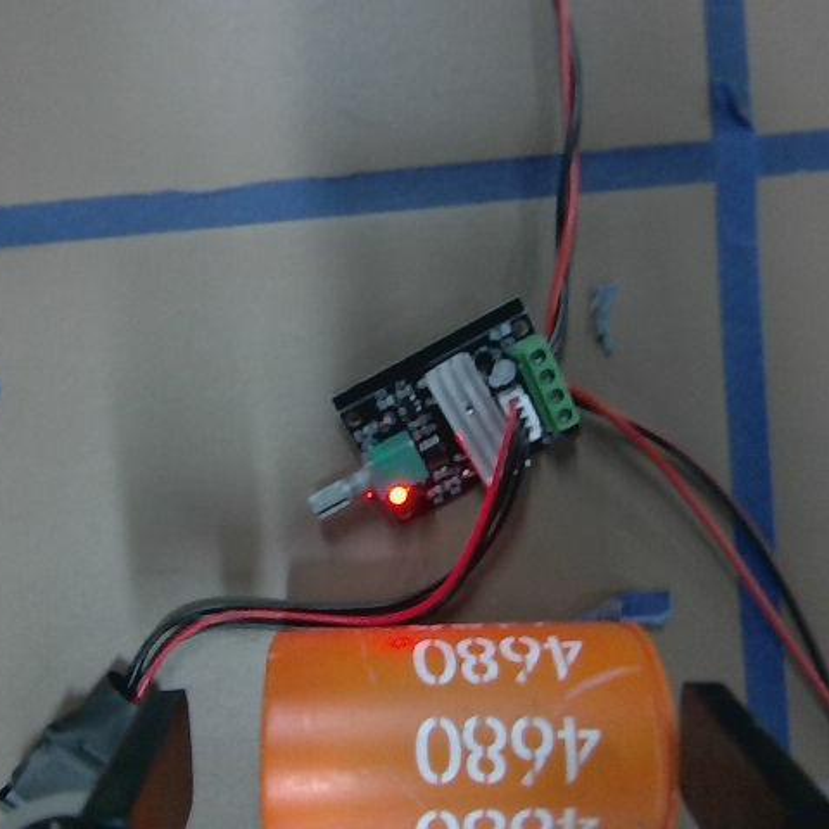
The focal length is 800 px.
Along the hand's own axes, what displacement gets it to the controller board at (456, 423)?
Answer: 8 millimeters right, 53 millimeters up and 29 millimeters forward
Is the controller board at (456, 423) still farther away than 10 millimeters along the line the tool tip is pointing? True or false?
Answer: true
